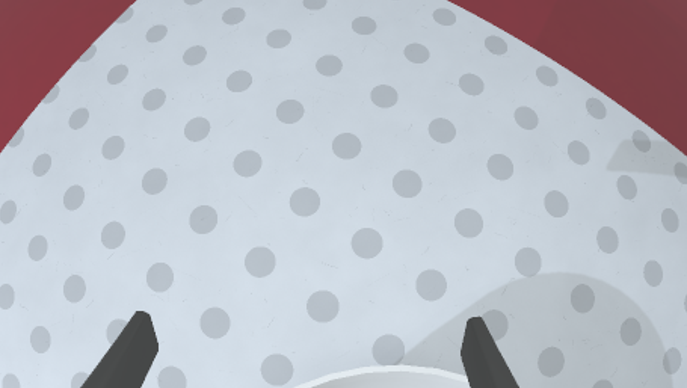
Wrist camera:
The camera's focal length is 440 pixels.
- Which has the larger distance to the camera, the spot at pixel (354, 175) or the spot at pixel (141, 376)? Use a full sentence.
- Of the spot at pixel (354, 175) and the spot at pixel (141, 376), the more distant from the viewpoint is the spot at pixel (354, 175).
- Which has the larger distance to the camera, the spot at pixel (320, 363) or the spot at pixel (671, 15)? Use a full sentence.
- Measured from the camera, the farther of the spot at pixel (320, 363) and the spot at pixel (671, 15) is the spot at pixel (671, 15).
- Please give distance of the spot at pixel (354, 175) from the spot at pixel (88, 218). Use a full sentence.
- In the real scene, the spot at pixel (354, 175) and the spot at pixel (88, 218) are separated by 197 mm, point to point.
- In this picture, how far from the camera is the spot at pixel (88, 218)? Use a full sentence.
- The scene depth at the spot at pixel (88, 218) is 287 mm.
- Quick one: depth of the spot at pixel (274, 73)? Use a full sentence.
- The estimated depth of the spot at pixel (274, 73) from the camera is 326 mm.
